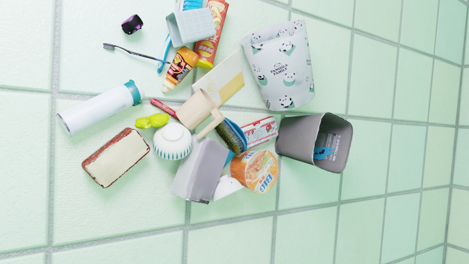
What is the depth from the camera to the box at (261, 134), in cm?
121.7
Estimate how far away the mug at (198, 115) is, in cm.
100.4
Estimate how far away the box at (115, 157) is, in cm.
91.6
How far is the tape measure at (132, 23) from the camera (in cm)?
92.2
